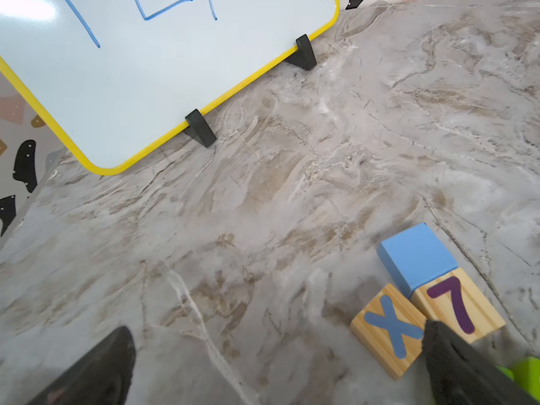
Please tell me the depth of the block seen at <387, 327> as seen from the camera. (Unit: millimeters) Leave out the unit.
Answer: 143
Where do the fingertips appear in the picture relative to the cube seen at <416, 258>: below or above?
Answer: below
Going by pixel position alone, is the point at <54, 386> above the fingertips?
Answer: no
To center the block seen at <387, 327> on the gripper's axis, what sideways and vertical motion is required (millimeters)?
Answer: right 53, down 39
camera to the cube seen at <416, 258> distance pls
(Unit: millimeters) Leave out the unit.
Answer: 160
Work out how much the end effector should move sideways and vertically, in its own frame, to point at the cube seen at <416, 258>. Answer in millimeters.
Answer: right 75, down 23
